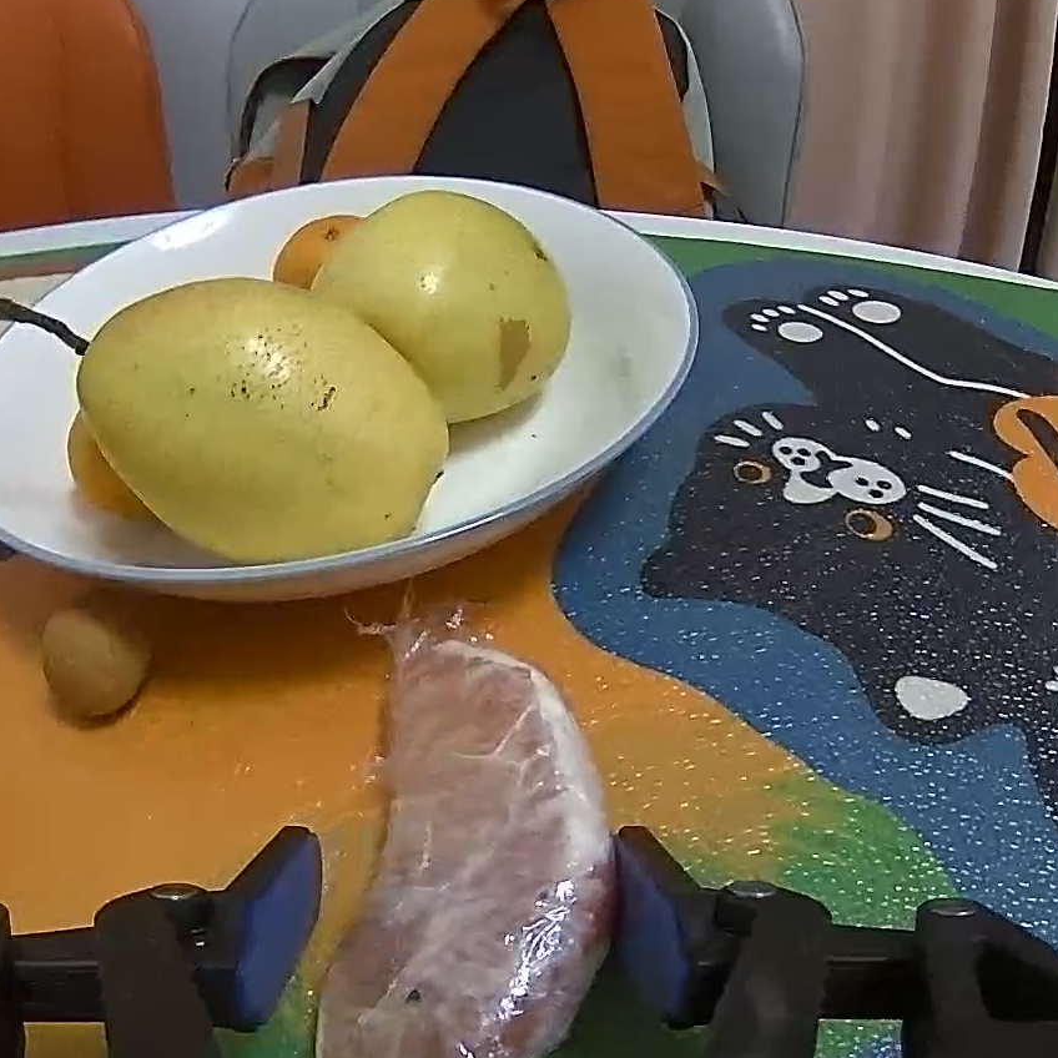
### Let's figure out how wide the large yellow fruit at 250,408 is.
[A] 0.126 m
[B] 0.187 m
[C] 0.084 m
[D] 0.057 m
D

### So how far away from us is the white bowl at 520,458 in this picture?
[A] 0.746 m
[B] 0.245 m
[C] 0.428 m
B

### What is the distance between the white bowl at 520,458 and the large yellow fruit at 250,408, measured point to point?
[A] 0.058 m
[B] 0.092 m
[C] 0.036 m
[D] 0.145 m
B

